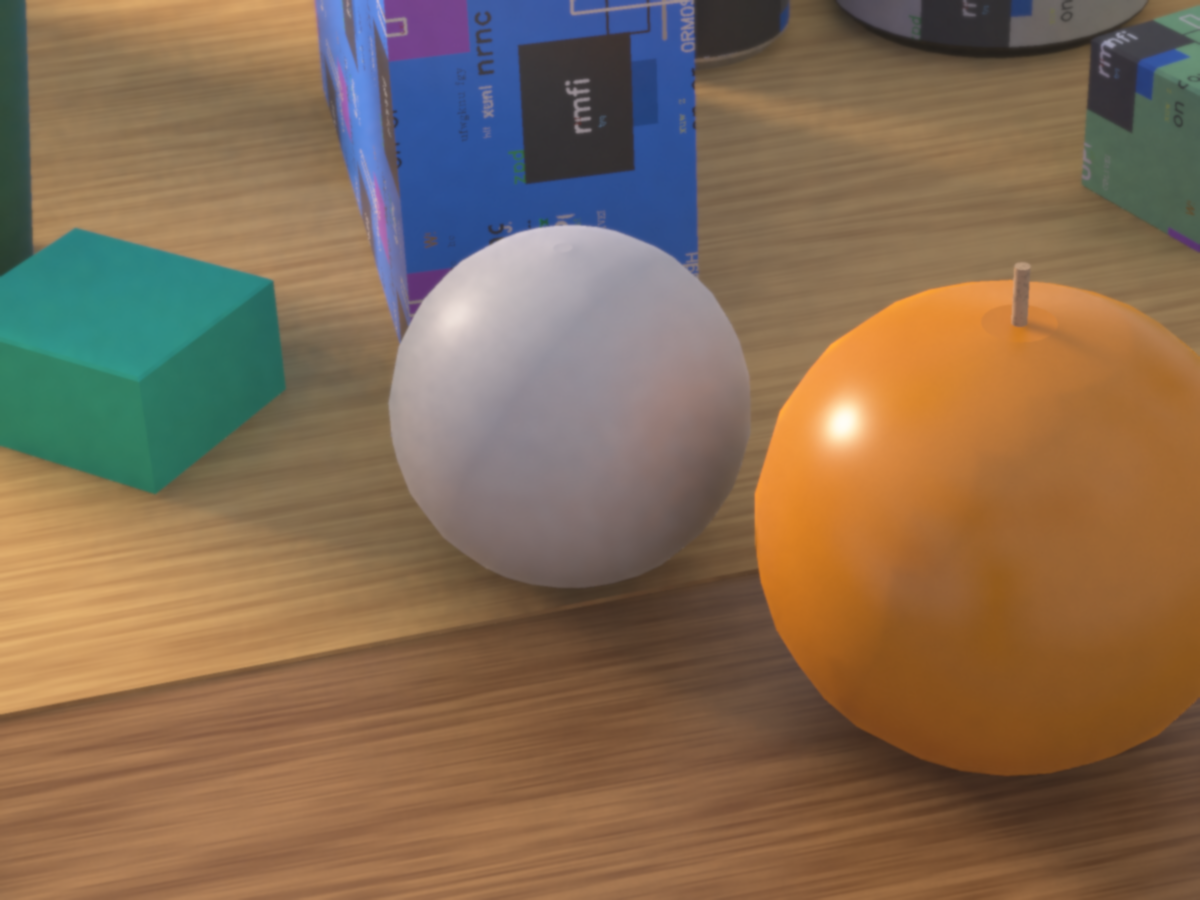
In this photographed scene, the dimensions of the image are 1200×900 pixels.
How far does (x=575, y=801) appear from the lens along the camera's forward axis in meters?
0.45

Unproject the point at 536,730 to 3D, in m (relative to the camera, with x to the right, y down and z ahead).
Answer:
(-0.011, 0.048, 0.465)

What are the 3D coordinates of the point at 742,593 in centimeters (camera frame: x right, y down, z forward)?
(2.6, 2.6, 49.7)

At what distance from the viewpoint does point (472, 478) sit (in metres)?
0.46

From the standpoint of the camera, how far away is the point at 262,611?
1.627 feet

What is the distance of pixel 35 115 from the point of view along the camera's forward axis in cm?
67.8

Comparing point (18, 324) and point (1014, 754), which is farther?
point (18, 324)

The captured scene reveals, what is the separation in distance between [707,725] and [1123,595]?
8.8 cm

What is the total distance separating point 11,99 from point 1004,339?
0.798 feet

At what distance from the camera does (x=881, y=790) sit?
0.45 meters

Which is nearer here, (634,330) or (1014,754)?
(1014,754)

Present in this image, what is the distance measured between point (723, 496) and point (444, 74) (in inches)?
4.02

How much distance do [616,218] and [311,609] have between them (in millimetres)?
105

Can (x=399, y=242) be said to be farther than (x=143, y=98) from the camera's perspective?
No

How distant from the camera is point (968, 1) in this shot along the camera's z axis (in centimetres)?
67.6

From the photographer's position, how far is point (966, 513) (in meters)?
0.41

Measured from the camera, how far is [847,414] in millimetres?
422
